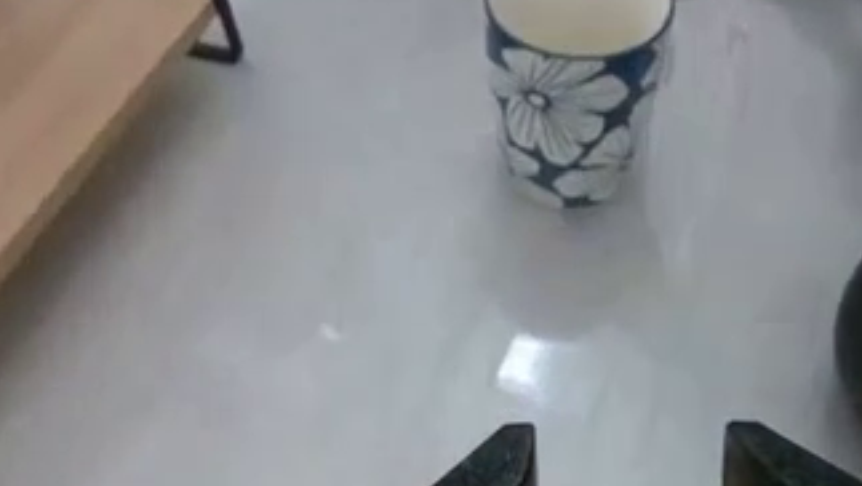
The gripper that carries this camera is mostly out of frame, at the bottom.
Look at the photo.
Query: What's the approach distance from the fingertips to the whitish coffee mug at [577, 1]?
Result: That'd be 0.312 metres.
